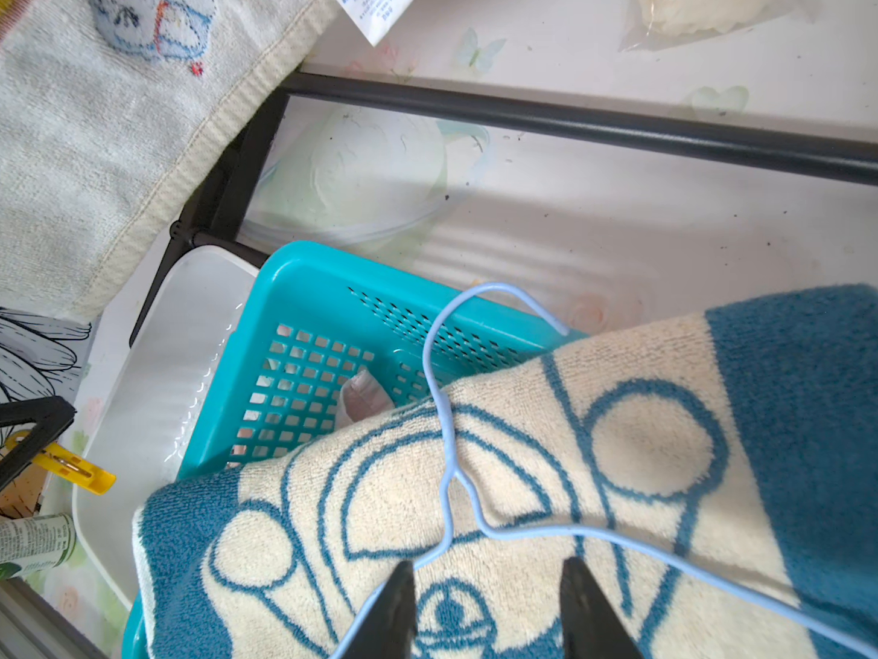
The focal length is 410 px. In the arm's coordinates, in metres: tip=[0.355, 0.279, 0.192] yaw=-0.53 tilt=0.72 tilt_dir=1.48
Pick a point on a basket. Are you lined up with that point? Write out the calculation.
Basket: pixel (338, 314)
Going straight down, the gripper lands at: (553, 513)
Offset right in the picture ≈ -0.151 m
Offset up in the picture ≈ 0.099 m
Picture right, in the arm's axes = (cos(yaw), sin(yaw)) = (cos(-0.53), sin(-0.53)) = (0.863, -0.506)
Picture up, in the arm's axes = (-sin(yaw), cos(yaw)) = (0.506, 0.863)
Move = offset right * picture right + offset up * picture up = -0.151 * (0.863, -0.506) + 0.099 * (0.506, 0.863) = (-0.080, 0.162) m
Goal = tip + move = (0.355, 0.279) + (-0.080, 0.162) = (0.275, 0.441) m
Length of the move = sqrt((-0.080)^2 + 0.162^2) = 0.181 m
Lined up (within 0.02 m)? 0.181 >= 0.02, so no
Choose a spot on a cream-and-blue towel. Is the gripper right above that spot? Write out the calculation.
Cream-and-blue towel: pixel (801, 435)
Going straight down, the gripper lands at: (553, 513)
Offset right in the picture ≈ 0.079 m
Offset up in the picture ≈ 0.030 m
Picture right, in the arm's axes = (cos(yaw), sin(yaw)) = (cos(-0.53), sin(-0.53)) = (0.863, -0.506)
Picture up, in the arm's axes = (-sin(yaw), cos(yaw)) = (0.506, 0.863)
Move = offset right * picture right + offset up * picture up = 0.079 * (0.863, -0.506) + 0.030 * (0.506, 0.863) = (0.083, -0.014) m
Goal = tip + move = (0.355, 0.279) + (0.083, -0.014) = (0.438, 0.265) m
Length of the move = sqrt(0.083^2 + (-0.014)^2) = 0.084 m
Lined up (within 0.02 m)? 0.084 >= 0.02, so no
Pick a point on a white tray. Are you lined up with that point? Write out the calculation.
White tray: pixel (137, 447)
Going straight down, the gripper lands at: (553, 513)
Offset right in the picture ≈ -0.382 m
Offset up in the picture ≈ 0.013 m
Picture right, in the arm's axes = (cos(yaw), sin(yaw)) = (cos(-0.53), sin(-0.53)) = (0.863, -0.506)
Picture up, in the arm's axes = (-sin(yaw), cos(yaw)) = (0.506, 0.863)
Move = offset right * picture right + offset up * picture up = -0.382 * (0.863, -0.506) + 0.013 * (0.506, 0.863) = (-0.323, 0.205) m
Goal = tip + move = (0.355, 0.279) + (-0.323, 0.205) = (0.032, 0.484) m
Length of the move = sqrt((-0.323)^2 + 0.205^2) = 0.383 m
Lined up (within 0.02 m)? 0.383 >= 0.02, so no
